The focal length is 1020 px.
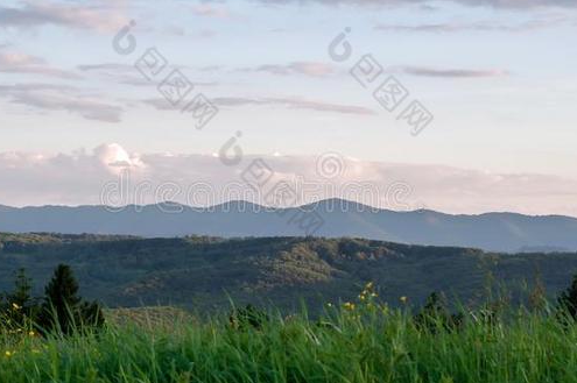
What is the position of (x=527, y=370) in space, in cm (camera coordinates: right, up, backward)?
(186, -140, -805)

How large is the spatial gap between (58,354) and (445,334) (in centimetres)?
333

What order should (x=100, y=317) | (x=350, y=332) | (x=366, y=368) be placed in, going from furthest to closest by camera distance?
(x=100, y=317) → (x=350, y=332) → (x=366, y=368)

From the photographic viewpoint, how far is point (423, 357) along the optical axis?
330 inches

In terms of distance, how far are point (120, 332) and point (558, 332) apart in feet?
12.7

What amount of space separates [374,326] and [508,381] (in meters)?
1.51

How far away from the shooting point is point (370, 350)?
797cm

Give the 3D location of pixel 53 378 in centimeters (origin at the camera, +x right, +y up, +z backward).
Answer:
(-179, -143, -776)

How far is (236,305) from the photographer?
955 cm

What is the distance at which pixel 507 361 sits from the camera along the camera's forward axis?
321 inches

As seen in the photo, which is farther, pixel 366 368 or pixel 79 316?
pixel 79 316

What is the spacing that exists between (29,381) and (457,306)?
3.70 m

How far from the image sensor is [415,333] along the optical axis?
8.87 meters

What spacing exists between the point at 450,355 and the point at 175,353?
2.26 meters

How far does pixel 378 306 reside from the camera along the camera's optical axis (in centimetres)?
930

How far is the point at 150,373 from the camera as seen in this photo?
807cm

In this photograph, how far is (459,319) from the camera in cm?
942

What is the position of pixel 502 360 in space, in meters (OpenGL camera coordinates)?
(1.71, -1.35, -8.21)

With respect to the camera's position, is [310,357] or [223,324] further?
[223,324]

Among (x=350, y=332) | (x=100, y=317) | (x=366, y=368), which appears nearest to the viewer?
(x=366, y=368)

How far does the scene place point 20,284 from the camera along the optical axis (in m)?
31.0

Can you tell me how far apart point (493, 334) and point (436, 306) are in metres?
1.01
